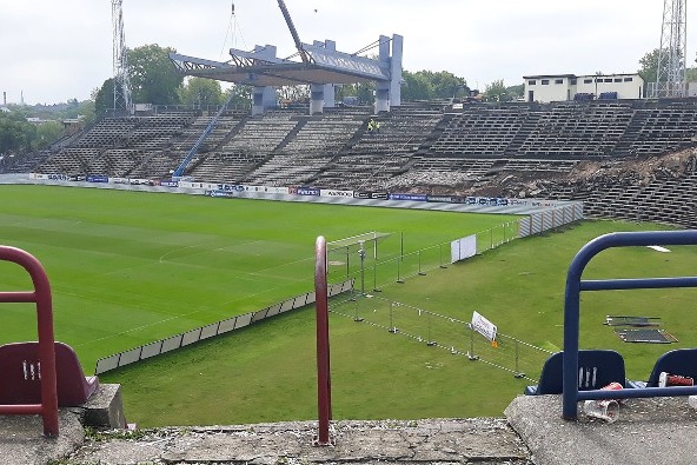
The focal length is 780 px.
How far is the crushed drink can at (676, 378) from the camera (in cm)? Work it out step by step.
Edge pixels: (658, 379), (694, 379)
Real span ≈ 30.9 cm
Apparent span = 694 - 658 = 36 px
Distance from the camera = focal length × real span / apparent span = 780 × 30.9 / 36 = 669.5 cm
